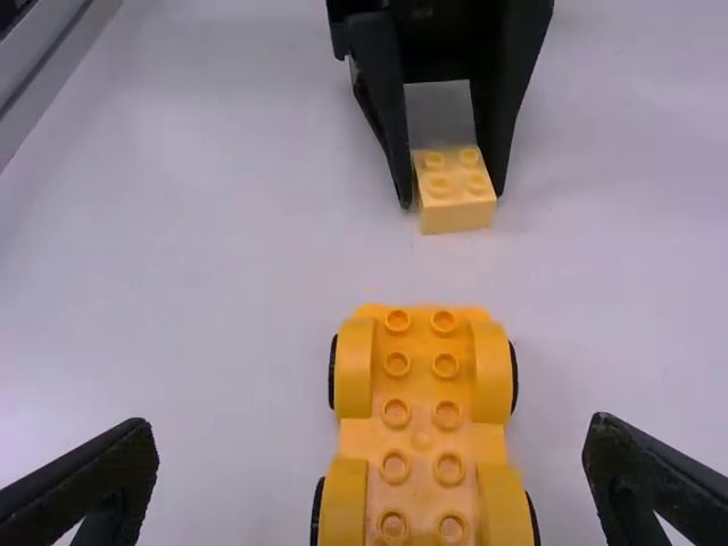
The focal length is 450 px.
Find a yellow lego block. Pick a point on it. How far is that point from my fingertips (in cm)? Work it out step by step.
Where the fingertips would meet: at (368, 441), depth ≈ 9.5 cm
Yellow lego block: at (458, 198), depth ≈ 19.1 cm
Ahead = object depth - fingertip depth = 19.1 - 9.5 = 9.6 cm
Right of the fingertips ≈ 3.9 cm
Down from the fingertips ≈ -6.9 cm
Distance = √(ahead² + right² + down²) = √(9.6² + 3.9² + (-6.9)²) = 12.4 cm
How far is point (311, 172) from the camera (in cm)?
23.3
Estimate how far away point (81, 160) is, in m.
0.248
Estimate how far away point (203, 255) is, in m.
0.207
